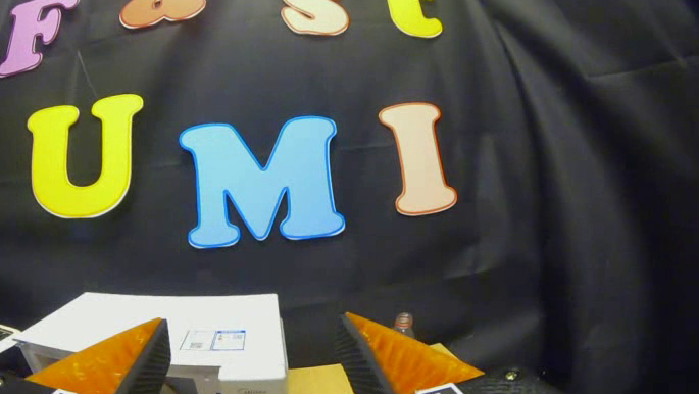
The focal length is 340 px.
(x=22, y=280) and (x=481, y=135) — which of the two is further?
(x=481, y=135)

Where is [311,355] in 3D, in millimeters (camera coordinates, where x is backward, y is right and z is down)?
(-665, -60, 410)

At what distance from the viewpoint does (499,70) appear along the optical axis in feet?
2.68

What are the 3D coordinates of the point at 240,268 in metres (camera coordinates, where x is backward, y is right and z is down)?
(-0.640, -0.222, 0.174)

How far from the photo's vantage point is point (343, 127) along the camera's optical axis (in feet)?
2.34

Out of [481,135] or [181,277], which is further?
[481,135]

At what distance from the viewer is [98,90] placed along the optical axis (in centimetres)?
52.8

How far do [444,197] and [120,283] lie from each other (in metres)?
0.78

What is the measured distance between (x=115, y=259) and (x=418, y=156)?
736mm

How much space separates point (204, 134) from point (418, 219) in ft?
1.74

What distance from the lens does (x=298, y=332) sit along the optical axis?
0.66 meters

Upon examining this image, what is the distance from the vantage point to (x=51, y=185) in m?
0.49

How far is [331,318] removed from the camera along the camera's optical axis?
68.6cm

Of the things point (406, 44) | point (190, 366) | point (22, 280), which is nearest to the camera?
point (190, 366)

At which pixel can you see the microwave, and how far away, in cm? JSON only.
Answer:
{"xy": [230, 352], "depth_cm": 35.3}

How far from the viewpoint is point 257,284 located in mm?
650

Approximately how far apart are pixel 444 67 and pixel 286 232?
0.64 meters

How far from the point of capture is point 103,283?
1.759ft
